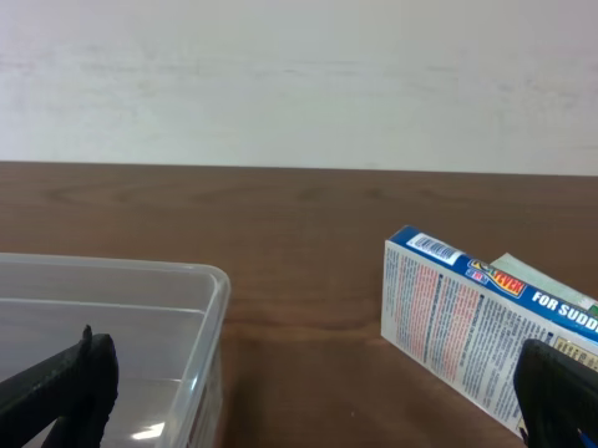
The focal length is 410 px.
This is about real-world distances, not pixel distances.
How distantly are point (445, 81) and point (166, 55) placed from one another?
37.3 cm

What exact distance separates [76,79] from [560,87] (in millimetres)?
661

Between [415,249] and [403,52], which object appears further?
[403,52]

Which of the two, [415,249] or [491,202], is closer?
[415,249]

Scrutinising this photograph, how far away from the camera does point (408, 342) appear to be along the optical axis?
0.300 metres

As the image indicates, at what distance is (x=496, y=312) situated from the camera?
0.225 metres

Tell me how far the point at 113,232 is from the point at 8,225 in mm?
125

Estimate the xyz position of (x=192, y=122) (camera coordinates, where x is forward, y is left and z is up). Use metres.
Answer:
(0.579, 0.151, 0.144)

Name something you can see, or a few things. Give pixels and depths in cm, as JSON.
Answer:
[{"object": "blue box", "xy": [518, 330], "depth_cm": 21.7}]

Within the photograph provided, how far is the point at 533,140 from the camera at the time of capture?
57.5 cm

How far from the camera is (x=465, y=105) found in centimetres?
55.2

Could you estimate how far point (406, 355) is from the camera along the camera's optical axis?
0.310m

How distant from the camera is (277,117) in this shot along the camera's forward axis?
1.872 feet

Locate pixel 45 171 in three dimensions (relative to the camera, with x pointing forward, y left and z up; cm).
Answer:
(60.2, 37.0, 7.8)

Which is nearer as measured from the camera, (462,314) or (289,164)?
(462,314)

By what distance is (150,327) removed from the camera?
10.34 inches

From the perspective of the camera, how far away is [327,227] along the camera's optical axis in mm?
472

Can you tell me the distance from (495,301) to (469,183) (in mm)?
393
